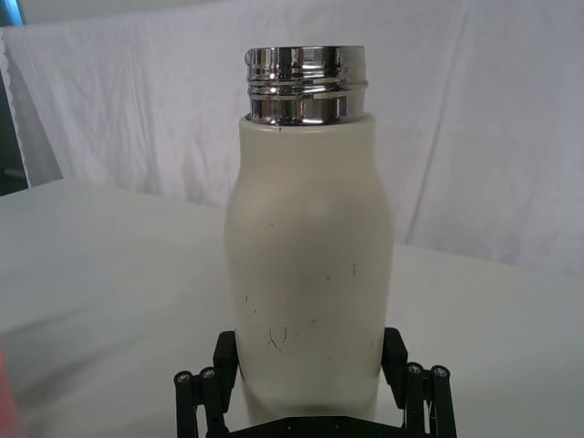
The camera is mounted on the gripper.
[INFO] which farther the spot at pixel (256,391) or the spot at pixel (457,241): the spot at pixel (457,241)
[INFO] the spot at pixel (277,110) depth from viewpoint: 10.9 centimeters
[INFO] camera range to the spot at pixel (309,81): 10.4 centimeters
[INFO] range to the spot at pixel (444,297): 37.3 centimeters
